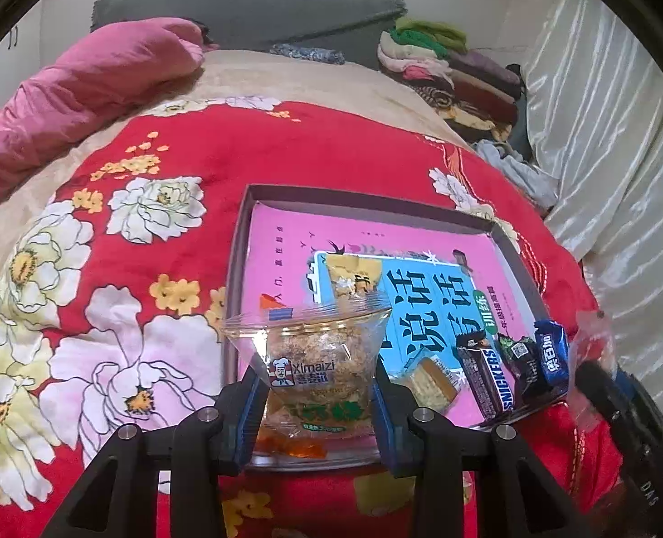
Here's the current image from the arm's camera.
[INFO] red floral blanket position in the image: (243, 156)
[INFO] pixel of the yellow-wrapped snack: (352, 274)
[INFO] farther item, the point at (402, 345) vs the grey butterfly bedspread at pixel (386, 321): Grey butterfly bedspread not visible
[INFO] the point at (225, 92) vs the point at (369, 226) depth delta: 10.6 in
